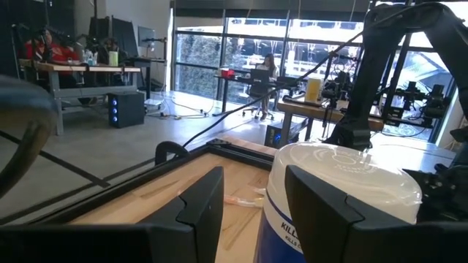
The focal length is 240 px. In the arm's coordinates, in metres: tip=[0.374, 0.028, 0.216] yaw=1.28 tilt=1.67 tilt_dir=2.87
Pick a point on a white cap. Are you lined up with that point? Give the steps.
White cap: pixel (368, 178)
Where the gripper would land if it went straight down: below the picture
Offset right in the picture: about 0.081 m
Offset up in the picture: about 0.045 m
Picture right, in the arm's axes = (cos(yaw), sin(yaw)) = (cos(1.28), sin(1.28)) = (0.287, 0.958)
Picture up, in the arm's axes = (-sin(yaw), cos(yaw)) = (-0.958, 0.287)
Move = offset right * picture right + offset up * picture up = 0.081 * (0.287, 0.958) + 0.045 * (-0.958, 0.287) = (-0.020, 0.091) m
Goal = tip + move = (0.374, 0.028) + (-0.020, 0.091) = (0.354, 0.119) m
Distance to move = sqrt((-0.020)^2 + 0.091^2) = 0.093 m
Lined up (within 0.02 m)? 0.093 >= 0.02, so no
